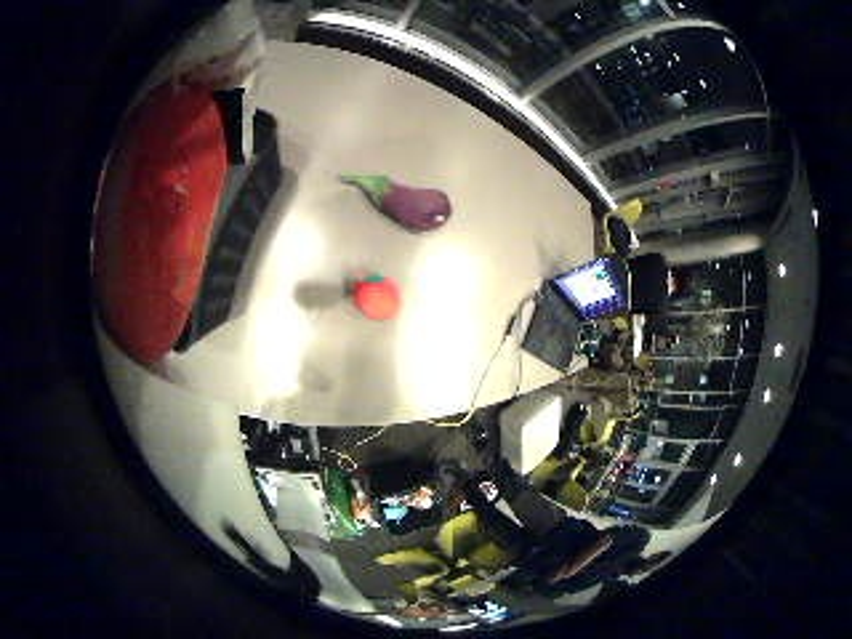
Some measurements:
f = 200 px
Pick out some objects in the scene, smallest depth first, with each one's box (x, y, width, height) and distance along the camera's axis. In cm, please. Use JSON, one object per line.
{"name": "large red object", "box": [354, 277, 48, 43], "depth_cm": 31.9}
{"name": "purple eggplant", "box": [341, 176, 112, 56], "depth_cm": 36.5}
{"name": "laptop", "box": [522, 256, 106, 114], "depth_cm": 69.8}

